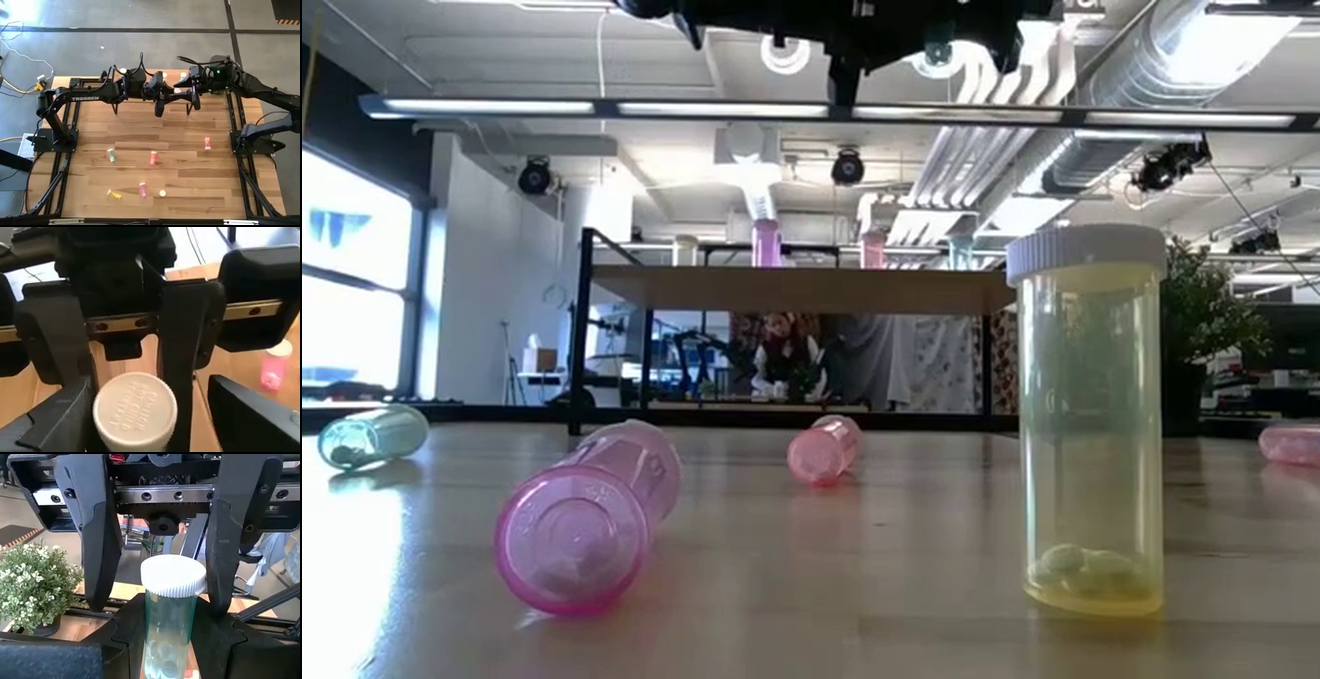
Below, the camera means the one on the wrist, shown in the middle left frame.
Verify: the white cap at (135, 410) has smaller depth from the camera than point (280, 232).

Yes

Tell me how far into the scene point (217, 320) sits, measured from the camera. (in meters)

0.137 m

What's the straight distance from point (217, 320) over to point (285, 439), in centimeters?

7.6 cm

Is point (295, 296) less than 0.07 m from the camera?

No

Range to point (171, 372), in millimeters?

129 mm

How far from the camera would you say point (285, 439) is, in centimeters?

6.7 cm

